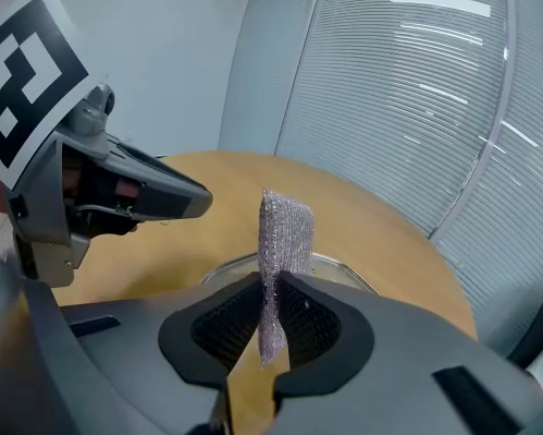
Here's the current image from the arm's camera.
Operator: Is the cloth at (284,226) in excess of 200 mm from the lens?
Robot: nope
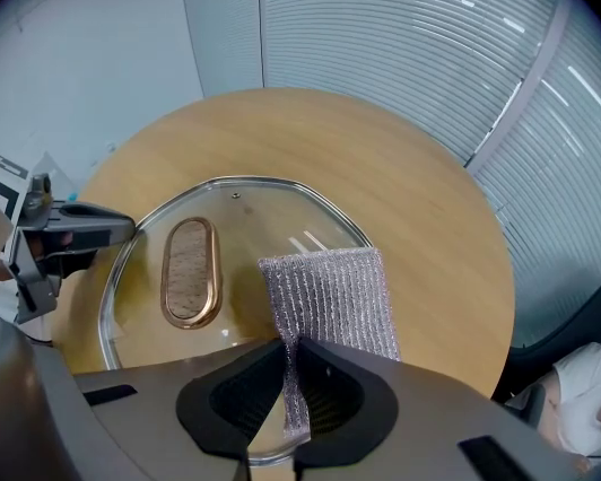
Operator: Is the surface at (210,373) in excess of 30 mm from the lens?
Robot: yep
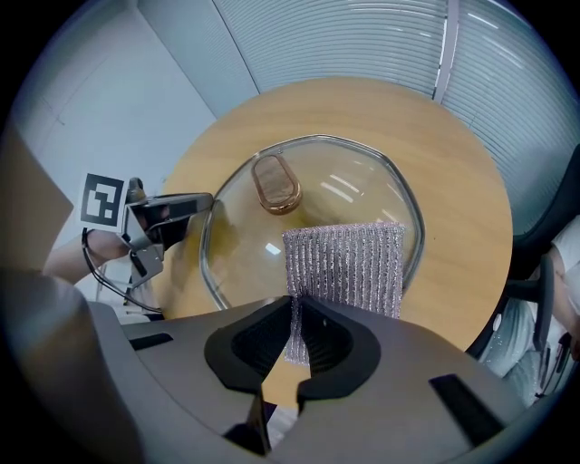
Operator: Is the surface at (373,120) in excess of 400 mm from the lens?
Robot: nope
